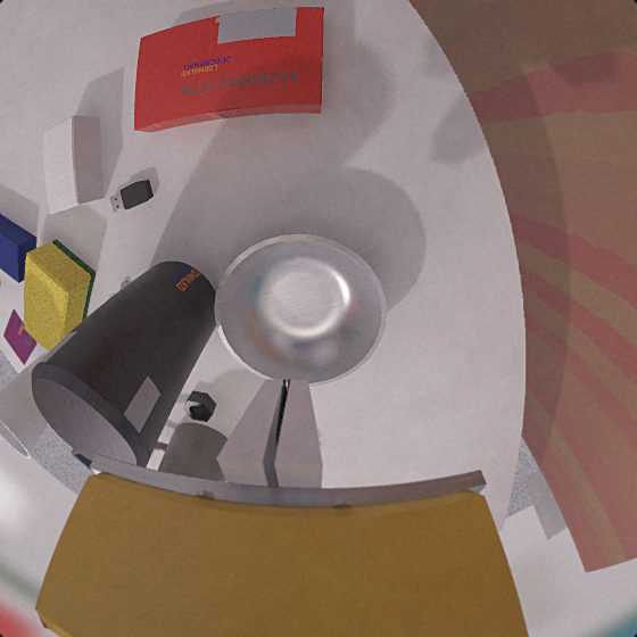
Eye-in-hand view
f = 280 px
Which one is closer up, the sponge @ column 55, row 292 or the block @ column 73, row 163? Answer: The block
Is the can @ column 126, row 364 more distant from the camera than 2 inches? Return a boolean. Answer: True
Report the point-to-point distance between the block @ column 73, row 163 and the box @ column 231, row 68. Measure in inches. Answer: 4.4 inches
What is the distance between the camera and the nut @ column 203, row 402 in inches? Answer: 8.7 inches
Compared with pixel column 523, row 324, is the plug @ column 132, row 196 farther from the camera? Return a boolean. Answer: False
Camera-to-cup @ column 23, row 411 range in inches? Answer: 5.2 inches
